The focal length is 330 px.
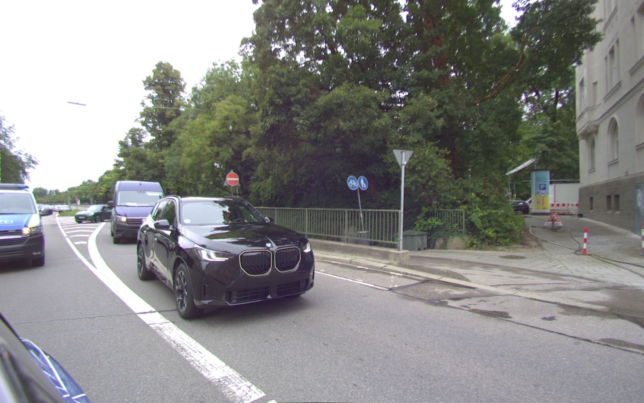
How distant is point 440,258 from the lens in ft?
35.6

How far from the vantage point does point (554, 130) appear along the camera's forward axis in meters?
41.9

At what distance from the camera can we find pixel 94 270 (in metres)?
7.83

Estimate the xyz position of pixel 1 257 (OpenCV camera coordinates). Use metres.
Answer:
(-7.04, 1.24, 7.48)

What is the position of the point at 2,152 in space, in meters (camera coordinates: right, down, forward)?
(-45.74, -6.73, 48.70)

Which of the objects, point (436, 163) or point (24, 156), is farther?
point (24, 156)

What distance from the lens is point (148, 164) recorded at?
49.7 meters

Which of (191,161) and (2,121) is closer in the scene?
(191,161)

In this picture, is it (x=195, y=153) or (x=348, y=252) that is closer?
(x=348, y=252)

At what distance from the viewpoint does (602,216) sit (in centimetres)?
2056

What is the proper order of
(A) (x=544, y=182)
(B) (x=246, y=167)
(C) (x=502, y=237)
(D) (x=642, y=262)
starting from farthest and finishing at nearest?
1. (A) (x=544, y=182)
2. (B) (x=246, y=167)
3. (C) (x=502, y=237)
4. (D) (x=642, y=262)

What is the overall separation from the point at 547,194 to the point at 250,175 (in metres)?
25.5

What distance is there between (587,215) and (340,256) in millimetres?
23883

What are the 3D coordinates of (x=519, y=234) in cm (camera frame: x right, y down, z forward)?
(975, 159, 1611)

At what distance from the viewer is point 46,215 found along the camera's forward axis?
883 centimetres

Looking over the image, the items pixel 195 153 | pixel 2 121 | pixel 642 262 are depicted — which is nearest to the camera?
pixel 642 262

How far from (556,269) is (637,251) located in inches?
210

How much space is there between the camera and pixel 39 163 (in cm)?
5441

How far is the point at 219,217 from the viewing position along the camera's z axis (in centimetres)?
659

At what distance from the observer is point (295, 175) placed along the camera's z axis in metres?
18.9

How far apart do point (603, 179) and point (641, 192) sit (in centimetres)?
732

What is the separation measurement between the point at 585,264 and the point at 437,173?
5550 millimetres

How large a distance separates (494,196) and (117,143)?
6856 cm
